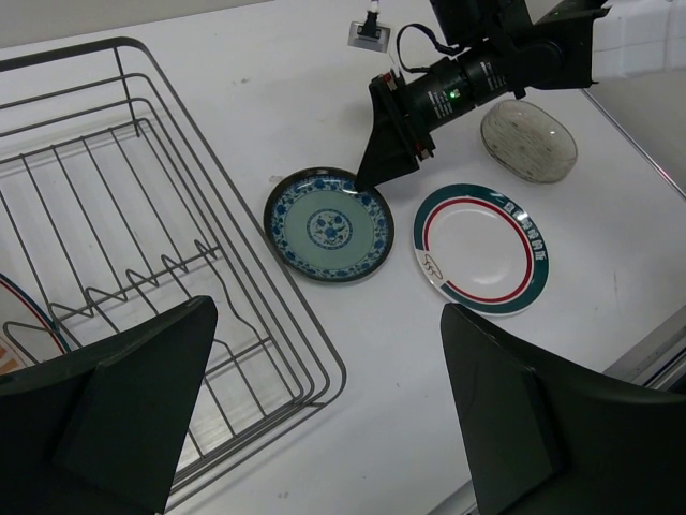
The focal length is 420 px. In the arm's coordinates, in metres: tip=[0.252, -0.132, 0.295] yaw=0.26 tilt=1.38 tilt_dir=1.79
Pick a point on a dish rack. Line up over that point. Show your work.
Dish rack: at (127, 220)
Going straight down, the gripper lands at: (277, 418)
Gap right in the picture ≈ -0.177 m
Gap up in the picture ≈ 0.195 m
Picture right, in the arm's axes = (cos(yaw), sin(yaw)) = (cos(0.26), sin(0.26)) = (0.966, 0.257)
Picture up, in the arm's axes = (-sin(yaw), cos(yaw)) = (-0.257, 0.966)
Move = gap right × picture right + gap up × picture up = -0.177 × (0.966, 0.257) + 0.195 × (-0.257, 0.966) = (-0.221, 0.143) m
New position = tip + move = (0.252, -0.132) + (-0.221, 0.143) = (0.031, 0.011) m
Length of the move = √((-0.221)² + 0.143²) = 0.263 m
Lined up to begin with (within 0.02 m)? 0.263 ≥ 0.02, so no
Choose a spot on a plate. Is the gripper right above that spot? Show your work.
Plate: at (479, 246)
Going straight down, the gripper lands at: (277, 418)
Gap right in the picture ≈ 0.234 m
Gap up in the picture ≈ 0.209 m
Picture right, in the arm's axes = (cos(yaw), sin(yaw)) = (cos(0.26), sin(0.26)) = (0.966, 0.257)
Picture up, in the arm's axes = (-sin(yaw), cos(yaw)) = (-0.257, 0.966)
Move = gap right × picture right + gap up × picture up = 0.234 × (0.966, 0.257) + 0.209 × (-0.257, 0.966) = (0.172, 0.262) m
New position = tip + move = (0.252, -0.132) + (0.172, 0.262) = (0.424, 0.130) m
Length of the move = √(0.172² + 0.262²) = 0.313 m
Lined up (within 0.02 m)? 0.313 ≥ 0.02, so no
